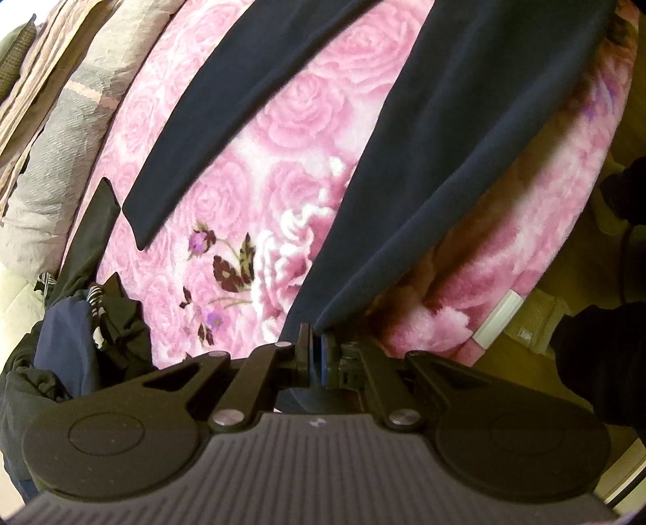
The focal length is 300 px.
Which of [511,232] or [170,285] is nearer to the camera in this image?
[511,232]

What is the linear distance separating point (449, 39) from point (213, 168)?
309 mm

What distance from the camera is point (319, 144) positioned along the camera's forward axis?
28.2cm

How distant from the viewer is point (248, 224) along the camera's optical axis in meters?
0.322

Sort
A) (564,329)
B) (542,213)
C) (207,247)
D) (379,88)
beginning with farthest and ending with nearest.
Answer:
(564,329) → (207,247) → (379,88) → (542,213)

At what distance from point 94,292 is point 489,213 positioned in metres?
0.597

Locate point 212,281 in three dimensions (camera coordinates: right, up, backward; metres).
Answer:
(-0.130, -0.028, -0.349)

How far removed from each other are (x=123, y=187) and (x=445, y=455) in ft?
1.970

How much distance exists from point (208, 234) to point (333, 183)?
0.566ft

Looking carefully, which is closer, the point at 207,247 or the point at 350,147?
the point at 350,147

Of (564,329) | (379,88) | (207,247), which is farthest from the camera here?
(564,329)

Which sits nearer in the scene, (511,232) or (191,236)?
(511,232)

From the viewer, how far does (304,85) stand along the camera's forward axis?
29.2 centimetres

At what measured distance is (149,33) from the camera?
16.58 inches

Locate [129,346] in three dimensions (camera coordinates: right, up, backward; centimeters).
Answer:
(-31.2, -14.5, -40.9)

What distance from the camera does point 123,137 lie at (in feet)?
1.555

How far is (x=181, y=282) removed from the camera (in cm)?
37.9

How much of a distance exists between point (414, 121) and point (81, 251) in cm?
68.8

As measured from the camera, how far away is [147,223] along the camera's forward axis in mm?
412

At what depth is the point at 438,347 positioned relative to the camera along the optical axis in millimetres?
232

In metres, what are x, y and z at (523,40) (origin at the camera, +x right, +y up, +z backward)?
(0.189, 0.203, -0.175)

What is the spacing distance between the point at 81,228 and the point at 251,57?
533 millimetres

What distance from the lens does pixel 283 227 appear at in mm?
301
